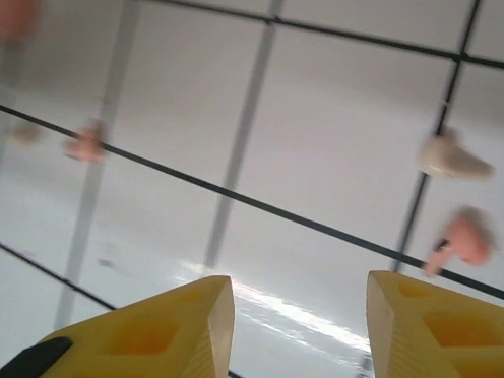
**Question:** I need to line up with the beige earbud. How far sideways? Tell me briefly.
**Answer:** Roughly 7.4 centimetres to the right.

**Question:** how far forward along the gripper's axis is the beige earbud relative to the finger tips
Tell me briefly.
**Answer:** 9.8 centimetres in the pointing direction.

